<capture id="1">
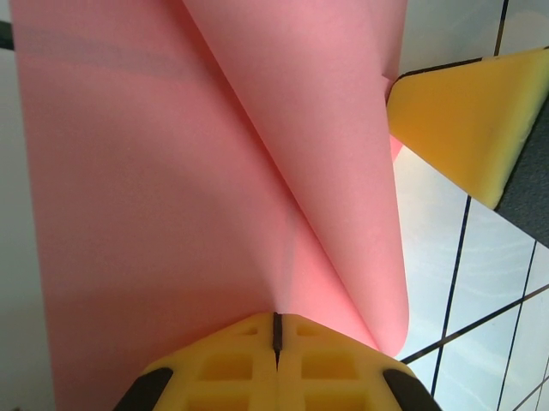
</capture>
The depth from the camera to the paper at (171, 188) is 7 cm.
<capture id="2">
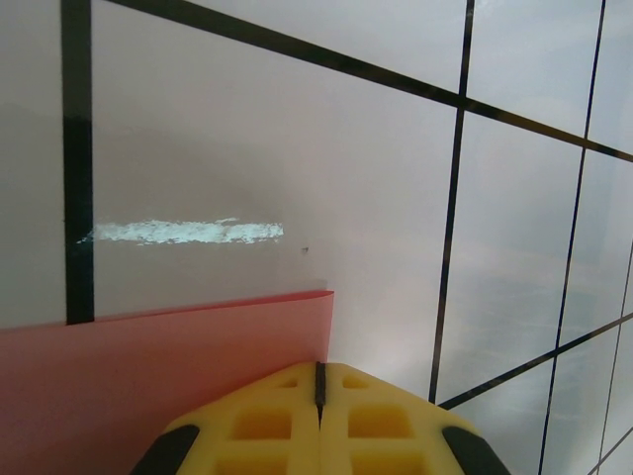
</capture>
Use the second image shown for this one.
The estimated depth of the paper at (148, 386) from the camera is 7 cm.
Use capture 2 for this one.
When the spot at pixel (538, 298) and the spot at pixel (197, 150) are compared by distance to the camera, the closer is the spot at pixel (197, 150).
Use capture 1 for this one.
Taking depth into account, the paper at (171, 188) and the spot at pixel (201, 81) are 2 cm apart.
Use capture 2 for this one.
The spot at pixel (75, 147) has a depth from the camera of 6 cm.
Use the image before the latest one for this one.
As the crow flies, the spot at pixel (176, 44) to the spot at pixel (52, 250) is 4 cm.
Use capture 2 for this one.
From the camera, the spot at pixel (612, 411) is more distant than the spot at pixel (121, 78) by 20 cm.
